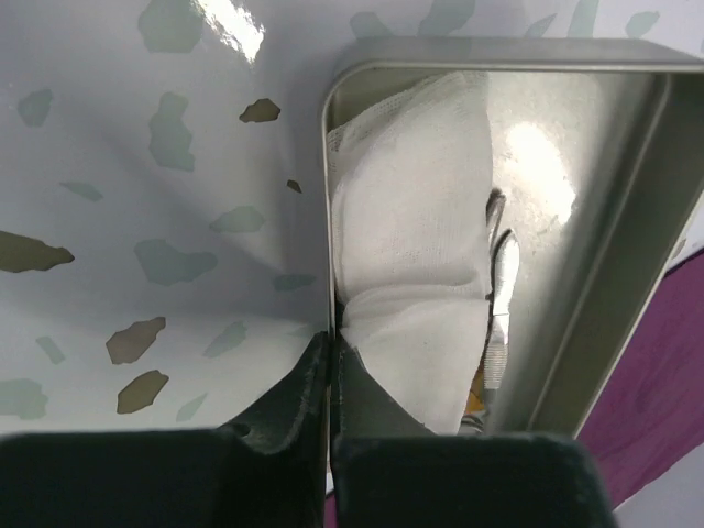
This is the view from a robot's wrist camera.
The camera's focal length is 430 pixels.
- Who's farther from the camera here, the spot at [254, 140] or the spot at [477, 150]?
- the spot at [477, 150]
- What's the camera's distance to the spot at [112, 116]?
- around 9.4 cm
- Do you think the spot at [383, 340] or the spot at [188, 62] is closer to the camera?
- the spot at [188, 62]
- From the camera's viewpoint, is the spot at [343, 239] closer in than the spot at [609, 259]? Write 1 for yes and 0 for no.
- 1
